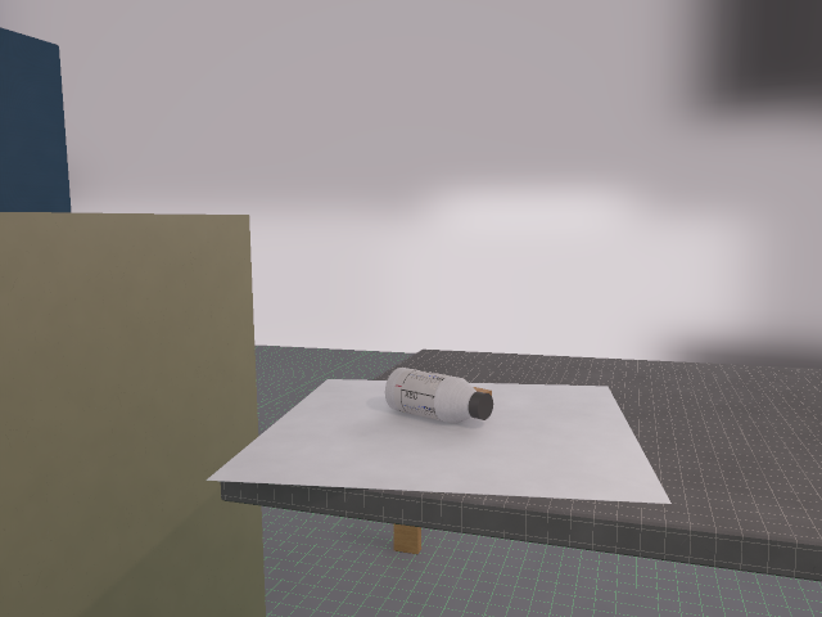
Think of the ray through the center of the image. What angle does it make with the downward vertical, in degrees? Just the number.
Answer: 83
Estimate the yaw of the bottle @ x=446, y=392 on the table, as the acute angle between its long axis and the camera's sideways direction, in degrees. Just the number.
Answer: 42
